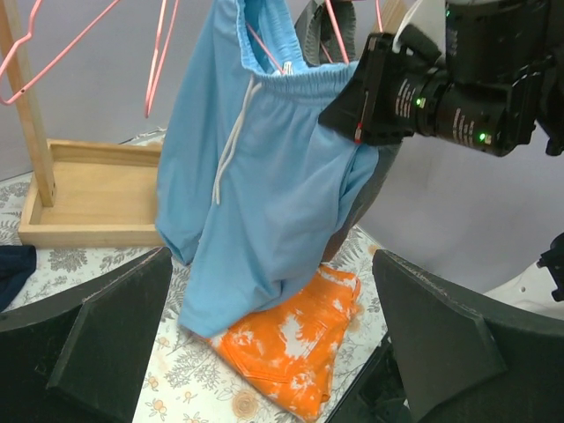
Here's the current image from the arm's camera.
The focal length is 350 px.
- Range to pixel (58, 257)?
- 593 mm.
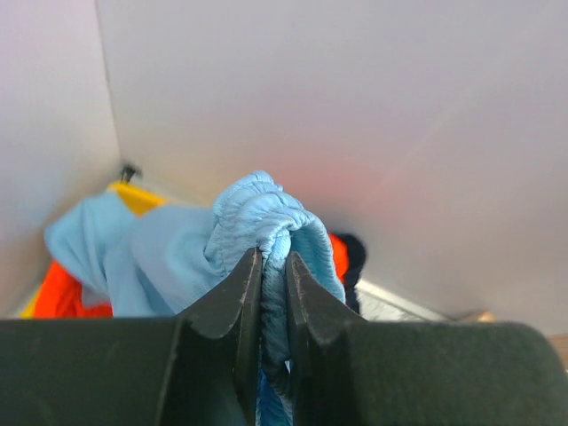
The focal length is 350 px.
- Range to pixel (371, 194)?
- 458 mm.
